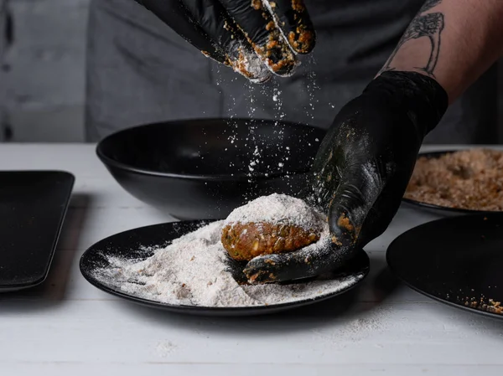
The width of the black latex glove seen at [362, 171] is 0.087m.
In actual size, the bigger of the white flour pile seen at [208, 268] and the falafel patty is the white flour pile.
The object referred to as the round black plate seen at [163, 238] is roughly 0.254m long.
Between the black mixing bowl seen at [210, 162] and the round black plate seen at [163, 238], the one lying at greater depth is the black mixing bowl.
